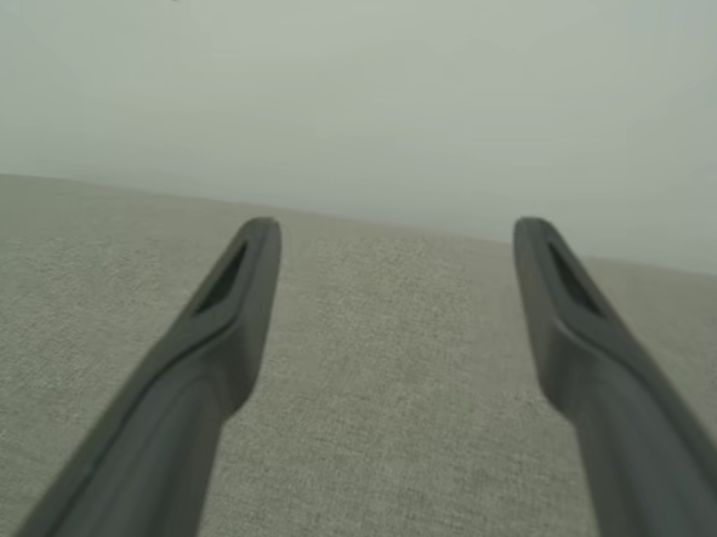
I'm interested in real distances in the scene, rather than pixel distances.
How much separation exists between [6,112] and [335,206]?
0.494m

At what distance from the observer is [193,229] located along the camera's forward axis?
50.1 cm

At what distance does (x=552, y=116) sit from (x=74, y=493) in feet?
1.861

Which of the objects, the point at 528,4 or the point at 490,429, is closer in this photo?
the point at 490,429

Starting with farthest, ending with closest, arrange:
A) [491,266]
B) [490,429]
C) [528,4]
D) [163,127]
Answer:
[163,127] → [528,4] → [491,266] → [490,429]

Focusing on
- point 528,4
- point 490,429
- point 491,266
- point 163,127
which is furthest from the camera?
point 163,127

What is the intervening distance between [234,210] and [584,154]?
0.343m

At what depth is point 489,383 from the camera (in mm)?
331

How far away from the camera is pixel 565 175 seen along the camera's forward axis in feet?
1.917

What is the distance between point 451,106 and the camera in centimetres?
58.8

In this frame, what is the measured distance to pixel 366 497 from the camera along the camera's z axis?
0.915 ft

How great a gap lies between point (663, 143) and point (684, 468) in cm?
55.2

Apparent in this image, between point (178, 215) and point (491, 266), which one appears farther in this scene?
point (178, 215)

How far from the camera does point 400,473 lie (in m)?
0.288

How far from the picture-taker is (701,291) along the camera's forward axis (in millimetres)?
409

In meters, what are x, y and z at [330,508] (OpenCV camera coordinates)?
(-0.012, 0.105, 0.275)

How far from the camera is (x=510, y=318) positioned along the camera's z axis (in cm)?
38.0

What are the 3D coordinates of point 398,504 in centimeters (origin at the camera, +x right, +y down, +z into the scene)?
(1.8, 10.5, 27.5)

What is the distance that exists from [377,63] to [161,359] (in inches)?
22.10

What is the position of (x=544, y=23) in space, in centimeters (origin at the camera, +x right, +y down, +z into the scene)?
(17.2, -22.7, 51.7)

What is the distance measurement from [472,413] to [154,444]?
0.863 feet

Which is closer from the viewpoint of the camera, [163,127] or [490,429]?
[490,429]

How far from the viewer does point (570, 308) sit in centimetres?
8.4
